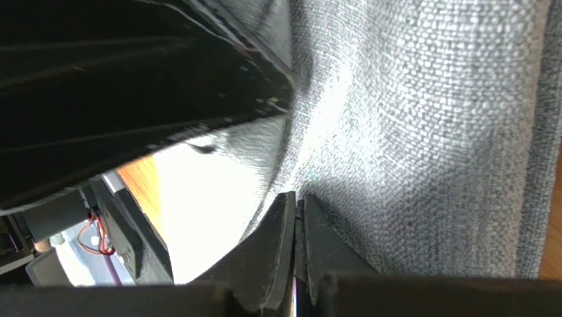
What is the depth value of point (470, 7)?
Approx. 7.9 cm.
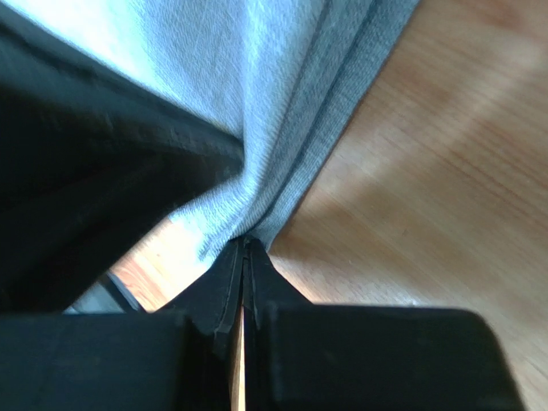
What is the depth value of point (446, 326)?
Approx. 3.4 cm.
